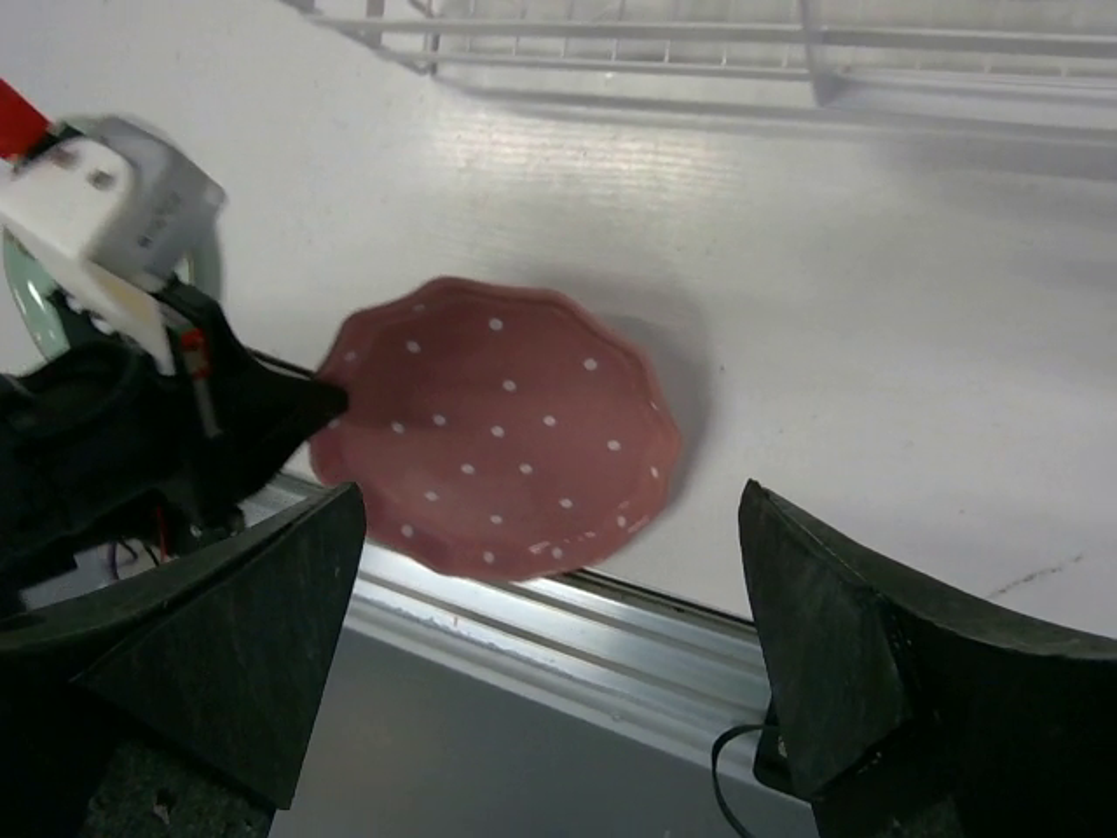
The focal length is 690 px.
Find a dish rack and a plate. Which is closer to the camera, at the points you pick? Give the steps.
Dish rack: pixel (1034, 61), depth: about 29.8 cm
Plate: pixel (510, 444), depth: about 37.7 cm
Depths: 29.8 < 37.7
Answer: dish rack
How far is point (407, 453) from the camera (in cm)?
38.4
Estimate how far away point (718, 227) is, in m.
0.360
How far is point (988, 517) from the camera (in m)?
0.338
